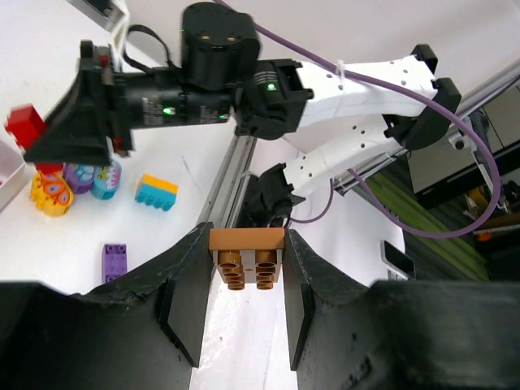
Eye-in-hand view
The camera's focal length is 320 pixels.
If a hook dragged the blue-and-yellow brick at column 156, row 192 horizontally until it reached the nearer side edge of the picture, would it move left or right?
left
If the blue-and-yellow brick at column 156, row 192 swapped spots with whatever lies at the centre of the frame, would the centre item head right or left?
left
